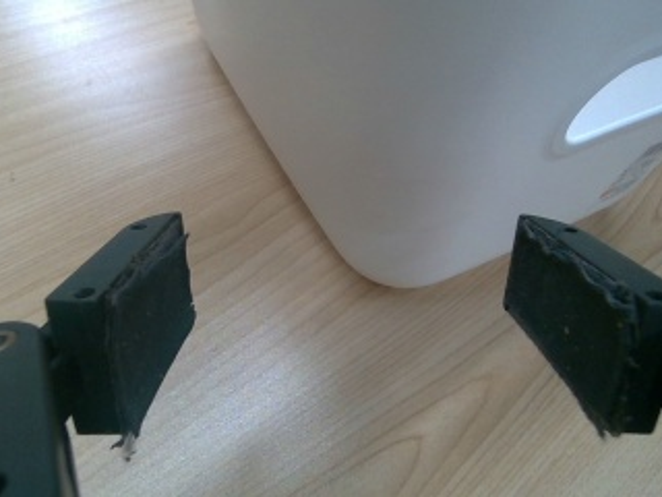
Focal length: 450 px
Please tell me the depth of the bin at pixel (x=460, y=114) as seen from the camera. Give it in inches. 4.3 in.
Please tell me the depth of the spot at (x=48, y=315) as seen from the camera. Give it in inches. 2.7 in.
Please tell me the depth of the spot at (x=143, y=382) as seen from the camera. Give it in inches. 3.2 in.
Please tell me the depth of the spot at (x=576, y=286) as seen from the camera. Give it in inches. 3.3 in.
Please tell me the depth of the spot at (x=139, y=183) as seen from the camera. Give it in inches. 8.5 in.
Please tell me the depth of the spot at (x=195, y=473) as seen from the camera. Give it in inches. 5.9 in.
